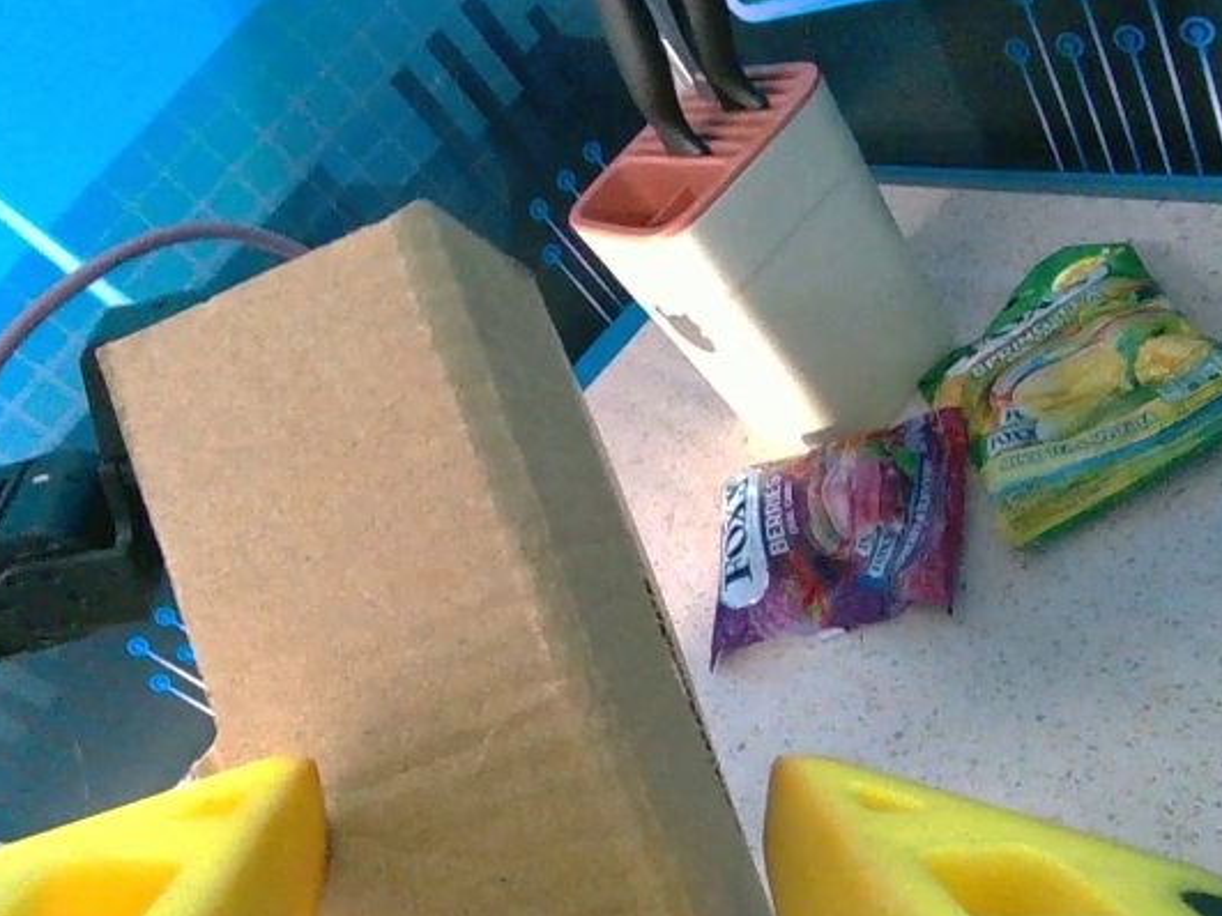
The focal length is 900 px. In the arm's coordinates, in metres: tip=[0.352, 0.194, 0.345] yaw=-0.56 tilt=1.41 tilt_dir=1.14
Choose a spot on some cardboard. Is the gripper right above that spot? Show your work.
Cardboard: pixel (422, 606)
Where the gripper would land: (543, 801)
Error right in the picture ~ -0.002 m
Error up in the picture ~ 0.014 m
Picture right, in the arm's axes = (cos(yaw), sin(yaw)) = (cos(-0.56), sin(-0.56)) = (0.847, -0.531)
Picture up, in the arm's axes = (-sin(yaw), cos(yaw)) = (0.531, 0.847)
Move = error right * picture right + error up * picture up = -0.002 * (0.847, -0.531) + 0.014 * (0.531, 0.847) = (0.006, 0.013) m
Goal = tip + move = (0.352, 0.194) + (0.006, 0.013) = (0.358, 0.207) m
Distance to move = sqrt(0.006**2 + 0.013**2) = 0.014 m
Lined up (within 0.02 m)? 0.014 < 0.02, so yes
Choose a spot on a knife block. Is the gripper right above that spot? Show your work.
Knife block: pixel (765, 252)
Where the gripper would land: (543, 801)
Error right in the picture ~ 0.023 m
Error up in the picture ~ 0.394 m
Picture right, in the arm's axes = (cos(yaw), sin(yaw)) = (cos(-0.56), sin(-0.56)) = (0.847, -0.531)
Picture up, in the arm's axes = (-sin(yaw), cos(yaw)) = (0.531, 0.847)
Move = error right * picture right + error up * picture up = 0.023 * (0.847, -0.531) + 0.394 * (0.531, 0.847) = (0.229, 0.322) m
Goal = tip + move = (0.352, 0.194) + (0.229, 0.322) = (0.581, 0.516) m
Distance to move = sqrt(0.229**2 + 0.322**2) = 0.395 m
Lined up (within 0.02 m)? 0.395 >= 0.02, so no
